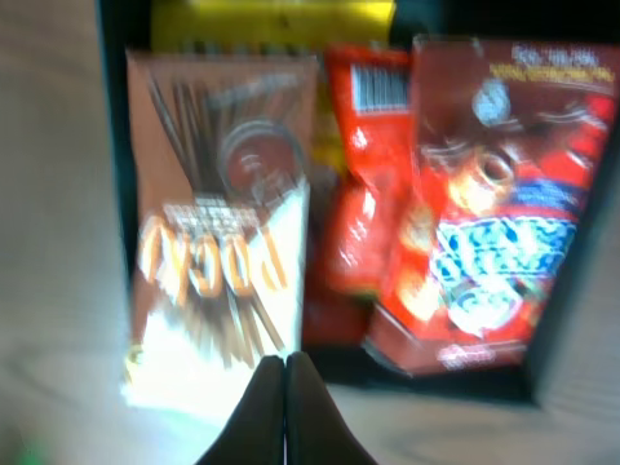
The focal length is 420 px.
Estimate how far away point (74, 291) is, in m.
0.296
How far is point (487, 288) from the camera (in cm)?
16.7
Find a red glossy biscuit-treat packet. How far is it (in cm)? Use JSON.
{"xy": [517, 98], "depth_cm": 14.1}
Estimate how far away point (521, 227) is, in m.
0.156
